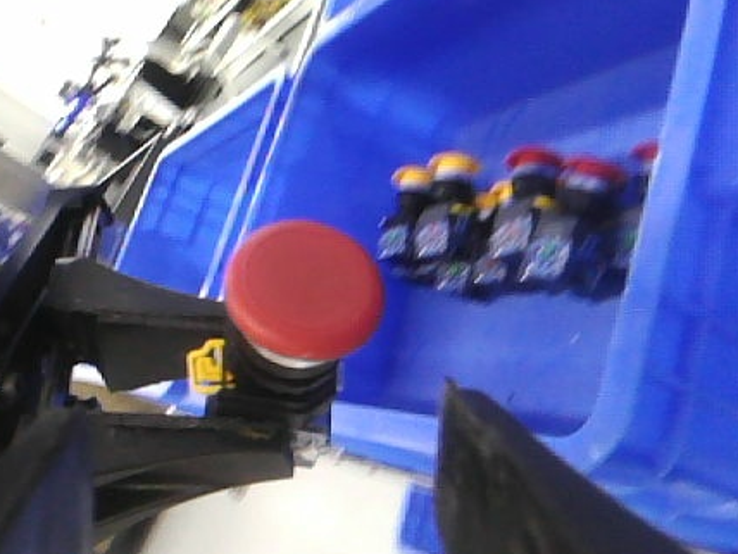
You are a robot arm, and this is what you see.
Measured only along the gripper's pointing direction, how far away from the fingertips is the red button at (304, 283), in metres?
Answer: approximately 0.082 metres
